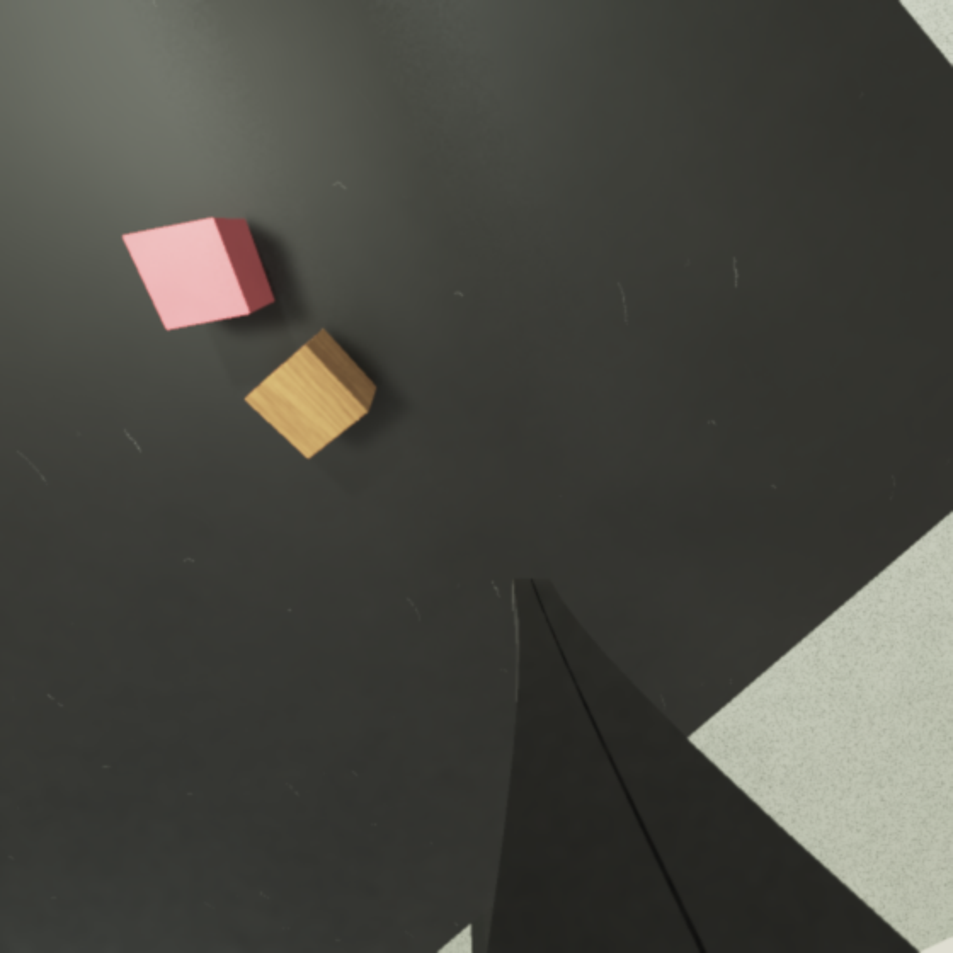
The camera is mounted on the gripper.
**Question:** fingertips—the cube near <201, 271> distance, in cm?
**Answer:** Estimated at 18.1 cm.

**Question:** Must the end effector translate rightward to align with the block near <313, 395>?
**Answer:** nope

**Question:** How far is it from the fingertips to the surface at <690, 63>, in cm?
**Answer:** About 23.0 cm straight-line.

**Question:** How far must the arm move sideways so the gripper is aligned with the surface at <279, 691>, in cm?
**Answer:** 16.4 cm left, more or less.

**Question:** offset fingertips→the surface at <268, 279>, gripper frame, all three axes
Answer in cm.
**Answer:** Travel 11.7 cm left, 11.7 cm up and 9.3 cm forward.

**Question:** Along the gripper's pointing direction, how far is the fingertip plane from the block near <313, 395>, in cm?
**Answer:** 6.8 cm in the pointing direction.

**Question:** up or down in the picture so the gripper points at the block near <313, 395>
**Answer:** That's a move up.

